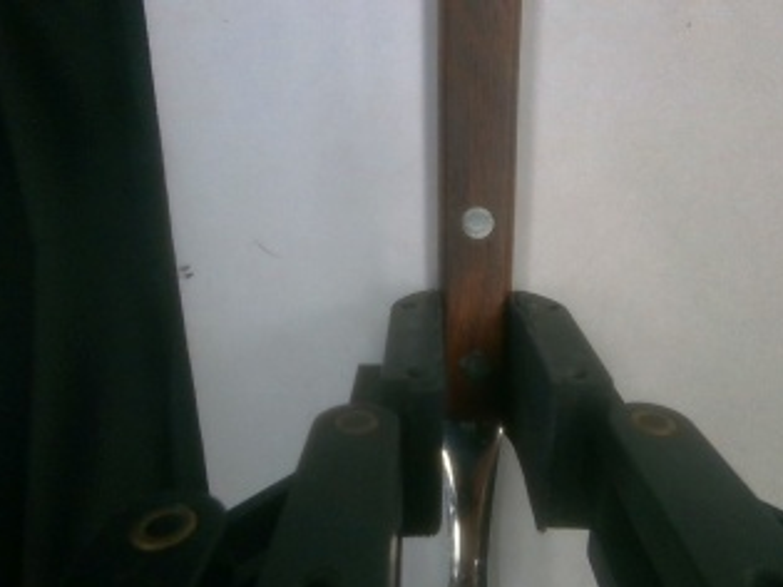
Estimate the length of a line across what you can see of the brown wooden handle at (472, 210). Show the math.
Actual span ≈ 1.2 cm
Endpoints: (441, 210), (513, 210)
Span in the image = 513 - 441 = 72 px
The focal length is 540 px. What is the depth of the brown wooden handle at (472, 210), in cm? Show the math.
Distance from the camera = focal length × actual span / span in the image = 540 × 1.2 / 72 = 9.0 cm
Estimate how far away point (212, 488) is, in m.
0.113
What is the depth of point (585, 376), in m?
0.072
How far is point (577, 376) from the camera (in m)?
0.072
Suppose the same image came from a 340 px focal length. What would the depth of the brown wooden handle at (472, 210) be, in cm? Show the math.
Distance from the camera = focal length × actual span / span in the image = 340 × 1.2 / 72 = 5.7 cm
